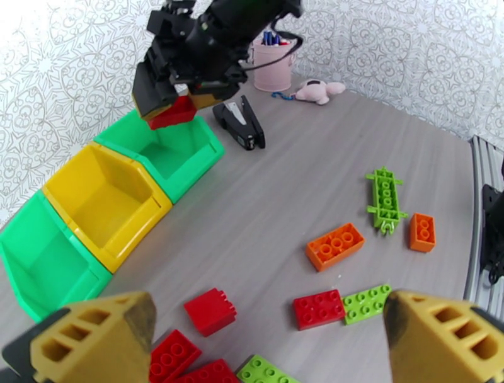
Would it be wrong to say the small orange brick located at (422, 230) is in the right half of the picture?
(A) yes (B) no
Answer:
B
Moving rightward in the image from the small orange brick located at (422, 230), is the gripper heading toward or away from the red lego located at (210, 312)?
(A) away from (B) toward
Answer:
A
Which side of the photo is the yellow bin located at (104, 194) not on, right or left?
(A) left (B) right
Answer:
B
